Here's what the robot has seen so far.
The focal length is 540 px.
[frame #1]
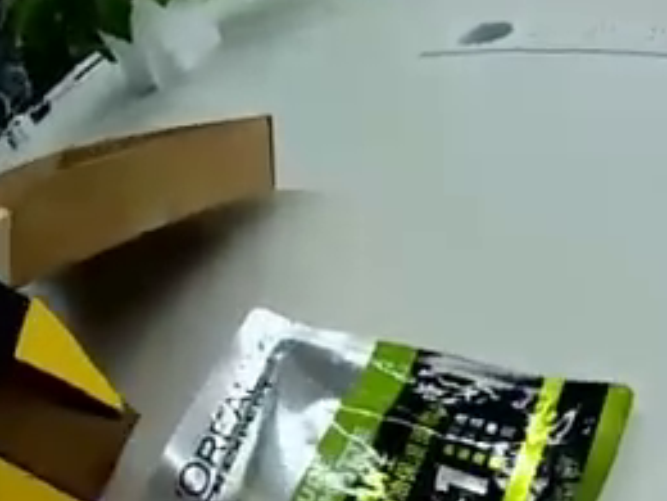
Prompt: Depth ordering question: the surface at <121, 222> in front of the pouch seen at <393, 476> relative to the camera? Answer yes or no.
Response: no

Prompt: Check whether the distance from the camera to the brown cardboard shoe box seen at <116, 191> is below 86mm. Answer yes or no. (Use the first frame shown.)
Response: no

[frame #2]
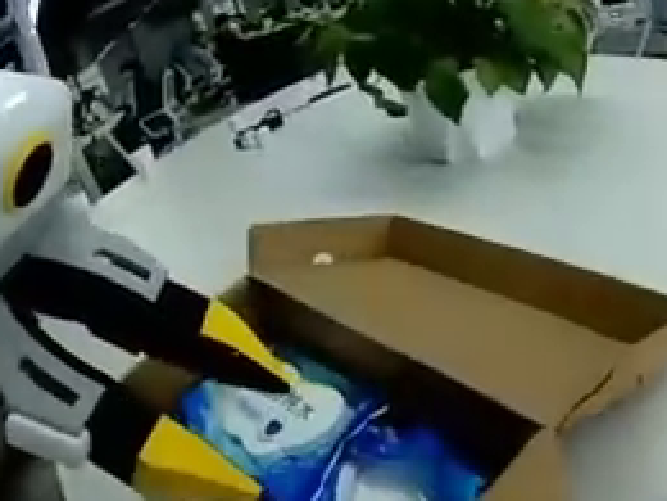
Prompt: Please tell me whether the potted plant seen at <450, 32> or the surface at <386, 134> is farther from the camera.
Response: the surface at <386, 134>

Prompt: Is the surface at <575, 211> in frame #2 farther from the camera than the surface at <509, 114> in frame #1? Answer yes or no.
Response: yes

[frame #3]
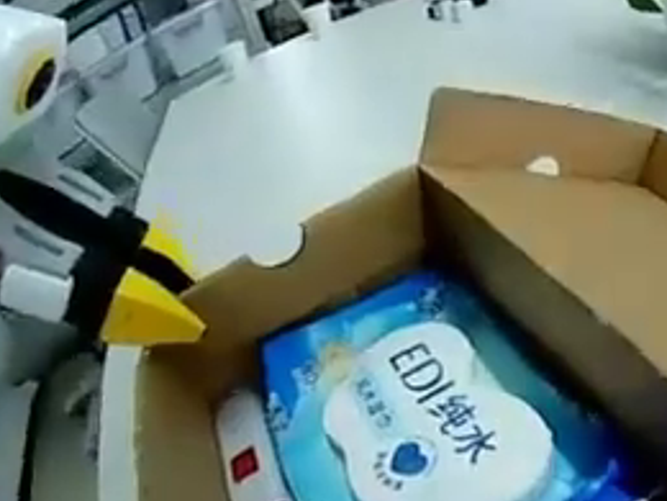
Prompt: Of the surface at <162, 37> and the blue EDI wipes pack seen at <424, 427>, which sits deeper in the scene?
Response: the surface at <162, 37>

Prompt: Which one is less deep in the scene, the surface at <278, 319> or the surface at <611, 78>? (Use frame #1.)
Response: the surface at <278, 319>

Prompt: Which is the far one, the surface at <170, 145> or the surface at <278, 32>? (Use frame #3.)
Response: the surface at <278, 32>

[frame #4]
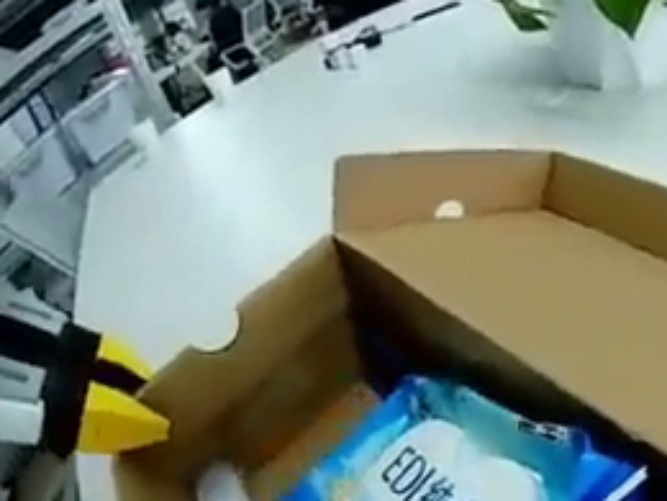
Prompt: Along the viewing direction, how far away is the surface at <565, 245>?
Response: 267mm

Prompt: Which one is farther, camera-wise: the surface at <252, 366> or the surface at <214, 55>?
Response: the surface at <214, 55>

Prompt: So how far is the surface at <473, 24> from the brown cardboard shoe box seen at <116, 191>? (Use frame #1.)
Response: 308mm

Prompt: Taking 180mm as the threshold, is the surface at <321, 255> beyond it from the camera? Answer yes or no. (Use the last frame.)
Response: yes

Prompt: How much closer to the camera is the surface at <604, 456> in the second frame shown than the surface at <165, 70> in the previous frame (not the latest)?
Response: 1797mm

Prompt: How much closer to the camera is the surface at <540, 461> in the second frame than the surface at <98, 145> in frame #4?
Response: 1799mm

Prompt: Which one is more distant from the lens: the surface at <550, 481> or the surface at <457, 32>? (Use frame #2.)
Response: the surface at <457, 32>

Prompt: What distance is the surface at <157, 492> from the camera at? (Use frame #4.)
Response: 239mm

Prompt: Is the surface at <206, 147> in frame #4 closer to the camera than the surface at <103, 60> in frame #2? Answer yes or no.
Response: yes

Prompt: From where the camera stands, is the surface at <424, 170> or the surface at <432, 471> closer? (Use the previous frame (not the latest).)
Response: the surface at <432, 471>

